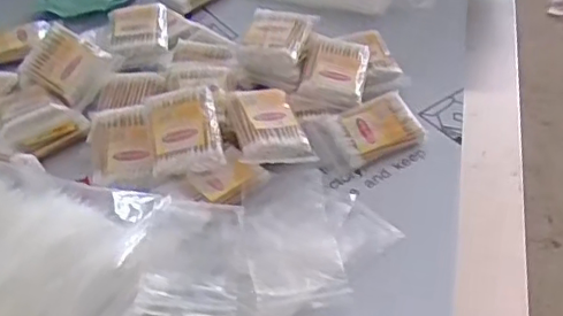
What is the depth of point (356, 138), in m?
0.574
